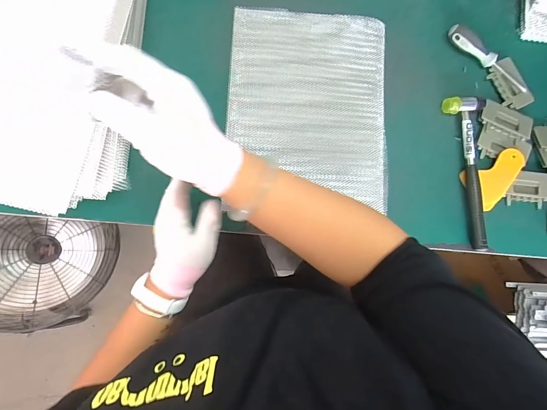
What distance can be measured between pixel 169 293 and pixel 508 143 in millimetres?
558

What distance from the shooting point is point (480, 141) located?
19.90 inches

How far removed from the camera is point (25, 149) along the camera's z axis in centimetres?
46.6

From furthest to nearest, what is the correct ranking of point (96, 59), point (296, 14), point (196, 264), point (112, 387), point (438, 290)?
point (296, 14) → point (196, 264) → point (438, 290) → point (112, 387) → point (96, 59)

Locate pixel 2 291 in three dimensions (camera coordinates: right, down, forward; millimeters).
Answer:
(-701, 223, 783)

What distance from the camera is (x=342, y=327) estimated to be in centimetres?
27.1

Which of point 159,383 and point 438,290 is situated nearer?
point 159,383

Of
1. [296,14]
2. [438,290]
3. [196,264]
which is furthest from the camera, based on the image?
[296,14]

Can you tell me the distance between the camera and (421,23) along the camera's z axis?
0.530 m

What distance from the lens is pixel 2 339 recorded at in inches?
47.63

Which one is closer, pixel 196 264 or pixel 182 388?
pixel 182 388

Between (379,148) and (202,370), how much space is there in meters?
0.391

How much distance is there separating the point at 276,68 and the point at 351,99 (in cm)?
13.1

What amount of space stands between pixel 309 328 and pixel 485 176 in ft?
1.372

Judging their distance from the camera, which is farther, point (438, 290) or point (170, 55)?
point (170, 55)

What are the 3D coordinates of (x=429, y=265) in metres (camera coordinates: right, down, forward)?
(0.147, 0.057, 0.291)

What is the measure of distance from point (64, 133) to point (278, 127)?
0.355 m

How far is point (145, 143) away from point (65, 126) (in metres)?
0.349

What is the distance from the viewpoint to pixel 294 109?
49.6 centimetres

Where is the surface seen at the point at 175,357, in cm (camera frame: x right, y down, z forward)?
(-8.6, 13.4, 26.7)

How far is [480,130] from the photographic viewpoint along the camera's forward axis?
1.659 ft

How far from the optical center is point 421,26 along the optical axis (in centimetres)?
53.1

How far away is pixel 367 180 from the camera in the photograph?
0.479 m
